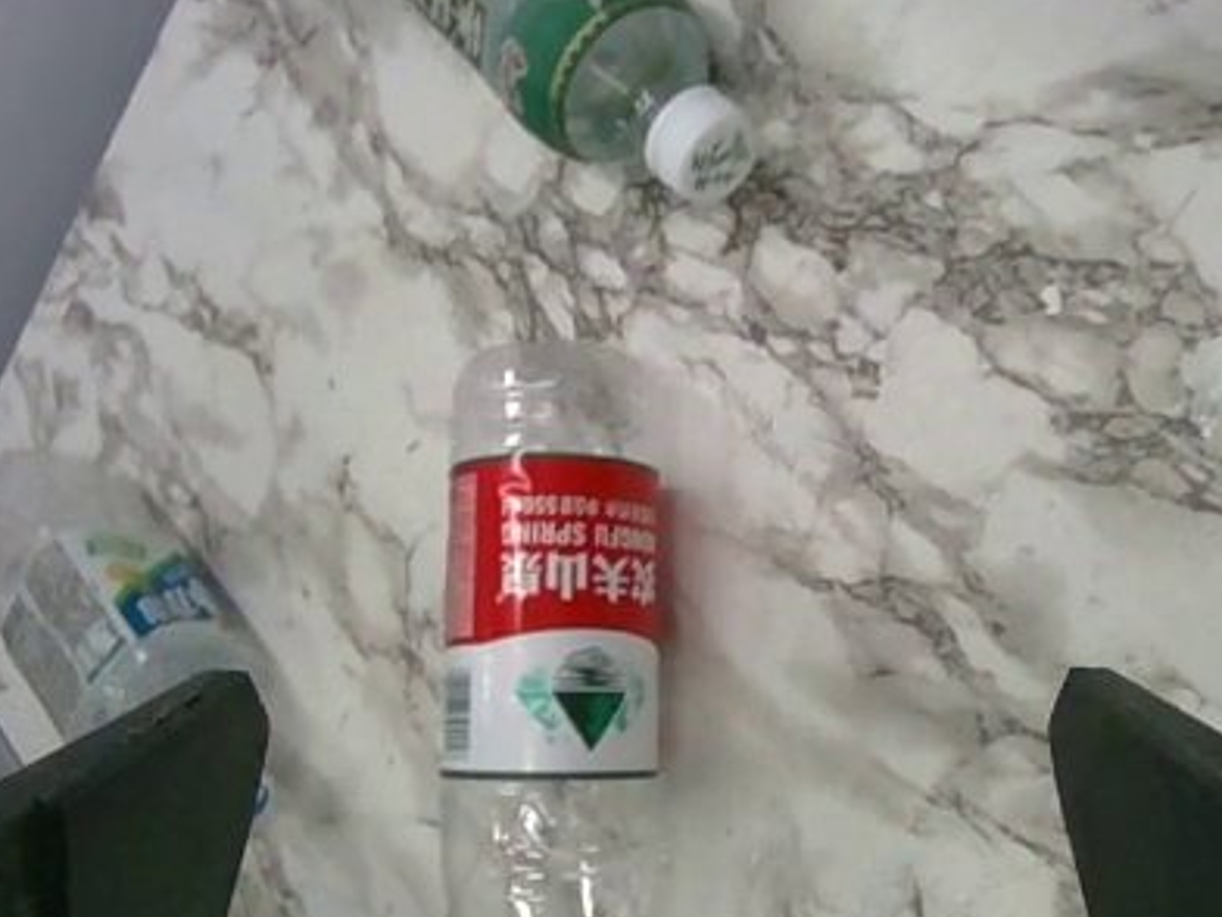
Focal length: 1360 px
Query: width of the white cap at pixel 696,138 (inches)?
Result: About 1.2 in
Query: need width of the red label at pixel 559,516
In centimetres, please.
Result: About 6.0 cm
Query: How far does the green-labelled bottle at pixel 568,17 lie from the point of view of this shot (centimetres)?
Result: About 39.5 cm
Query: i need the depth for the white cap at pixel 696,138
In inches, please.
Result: About 15.1 in
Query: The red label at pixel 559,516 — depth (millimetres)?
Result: About 382 mm
